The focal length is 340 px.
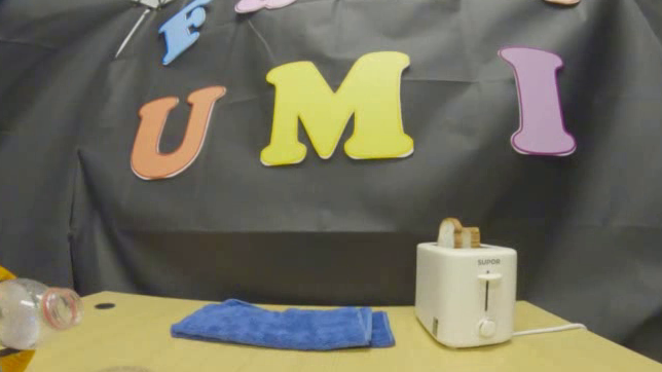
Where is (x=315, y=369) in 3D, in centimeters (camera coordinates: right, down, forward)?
(-2.6, 25.8, 37.0)

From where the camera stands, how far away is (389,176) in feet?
2.403

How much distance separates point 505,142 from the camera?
2.174ft

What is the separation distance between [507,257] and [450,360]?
7.37 inches

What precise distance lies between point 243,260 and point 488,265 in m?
0.582

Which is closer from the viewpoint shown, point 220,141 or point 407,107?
point 407,107

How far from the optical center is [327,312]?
0.568m

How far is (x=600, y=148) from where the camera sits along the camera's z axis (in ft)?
1.939

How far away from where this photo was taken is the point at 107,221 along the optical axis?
94.2 centimetres

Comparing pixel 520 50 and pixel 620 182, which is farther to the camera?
pixel 520 50

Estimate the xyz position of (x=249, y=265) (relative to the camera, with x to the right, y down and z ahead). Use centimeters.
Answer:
(-20.3, 21.0, 79.5)

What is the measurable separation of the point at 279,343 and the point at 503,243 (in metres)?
0.518

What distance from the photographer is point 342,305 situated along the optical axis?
735mm

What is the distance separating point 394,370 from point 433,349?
0.098m

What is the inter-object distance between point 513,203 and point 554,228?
4.56 inches

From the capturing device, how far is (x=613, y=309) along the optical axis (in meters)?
0.511

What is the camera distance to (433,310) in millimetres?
488

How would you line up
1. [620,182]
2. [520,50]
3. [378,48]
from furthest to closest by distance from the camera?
[378,48] → [520,50] → [620,182]

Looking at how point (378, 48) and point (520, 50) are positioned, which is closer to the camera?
point (520, 50)

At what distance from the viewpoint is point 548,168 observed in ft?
2.071

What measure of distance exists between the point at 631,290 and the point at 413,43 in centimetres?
84.8

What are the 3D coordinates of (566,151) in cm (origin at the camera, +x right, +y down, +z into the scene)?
(49.2, -12.1, 60.6)

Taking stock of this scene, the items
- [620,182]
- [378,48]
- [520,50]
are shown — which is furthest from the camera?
[378,48]
